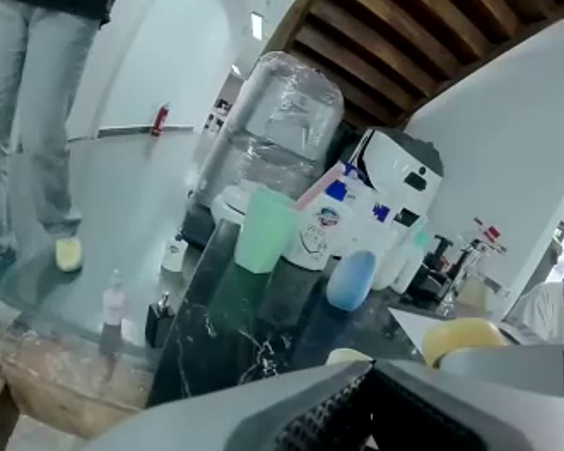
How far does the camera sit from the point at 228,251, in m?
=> 0.344 m.
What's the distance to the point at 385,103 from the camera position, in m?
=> 2.207 m.
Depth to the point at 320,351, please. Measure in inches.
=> 8.8 in.
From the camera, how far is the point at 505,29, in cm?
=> 102.2 cm.
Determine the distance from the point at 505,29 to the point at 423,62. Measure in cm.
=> 67.0 cm.
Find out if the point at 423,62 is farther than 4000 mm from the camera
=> No.
